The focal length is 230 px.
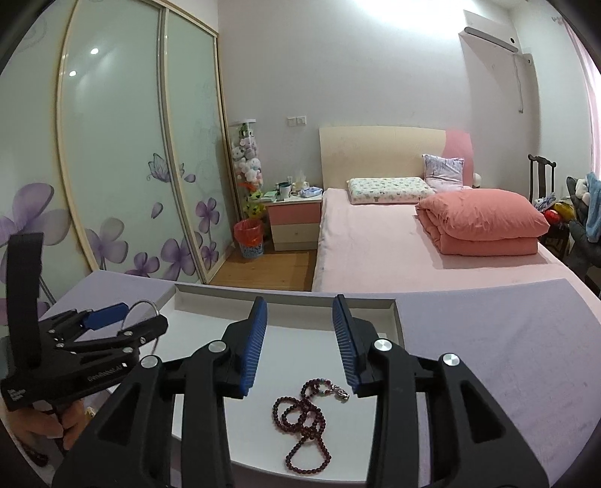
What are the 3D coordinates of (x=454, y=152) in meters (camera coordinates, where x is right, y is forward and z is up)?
(1.395, 1.640, 0.821)

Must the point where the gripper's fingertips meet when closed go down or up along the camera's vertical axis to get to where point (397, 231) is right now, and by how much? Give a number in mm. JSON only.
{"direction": "up", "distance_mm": 106}

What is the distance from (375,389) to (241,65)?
2.411 m

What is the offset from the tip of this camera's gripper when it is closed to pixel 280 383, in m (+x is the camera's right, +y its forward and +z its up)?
(-0.021, 0.075, -0.105)

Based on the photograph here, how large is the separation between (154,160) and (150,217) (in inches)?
13.60

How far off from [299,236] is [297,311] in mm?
1665

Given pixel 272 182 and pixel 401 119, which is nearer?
pixel 401 119

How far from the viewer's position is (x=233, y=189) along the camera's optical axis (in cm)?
213.0

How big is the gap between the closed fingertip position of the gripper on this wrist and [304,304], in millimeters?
162

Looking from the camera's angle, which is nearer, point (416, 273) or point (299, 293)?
point (299, 293)

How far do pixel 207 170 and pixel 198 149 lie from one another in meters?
0.198

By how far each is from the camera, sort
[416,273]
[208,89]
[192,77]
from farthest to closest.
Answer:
[208,89] → [192,77] → [416,273]

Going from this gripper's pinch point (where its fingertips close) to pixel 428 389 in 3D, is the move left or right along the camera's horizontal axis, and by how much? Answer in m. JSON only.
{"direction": "right", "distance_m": 0.045}

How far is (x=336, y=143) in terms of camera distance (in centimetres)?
183.3

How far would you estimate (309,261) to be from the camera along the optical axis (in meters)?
1.827

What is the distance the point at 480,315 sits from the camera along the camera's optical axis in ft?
0.769

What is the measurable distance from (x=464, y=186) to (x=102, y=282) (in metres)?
2.398

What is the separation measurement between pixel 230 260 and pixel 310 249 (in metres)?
0.709

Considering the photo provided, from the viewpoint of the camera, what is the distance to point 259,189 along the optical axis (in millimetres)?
2018

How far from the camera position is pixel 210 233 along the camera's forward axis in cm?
175.4

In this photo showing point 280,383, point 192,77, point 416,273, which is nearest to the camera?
point 280,383

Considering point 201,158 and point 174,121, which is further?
point 201,158

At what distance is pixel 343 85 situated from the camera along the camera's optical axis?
164.3 centimetres

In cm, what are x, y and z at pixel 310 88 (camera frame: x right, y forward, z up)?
(8.8, 169.4, 135.8)

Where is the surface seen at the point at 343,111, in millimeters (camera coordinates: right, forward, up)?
(376, 1748, 1141)

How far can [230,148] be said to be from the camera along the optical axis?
76.76 inches

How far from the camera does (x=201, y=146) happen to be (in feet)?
5.215
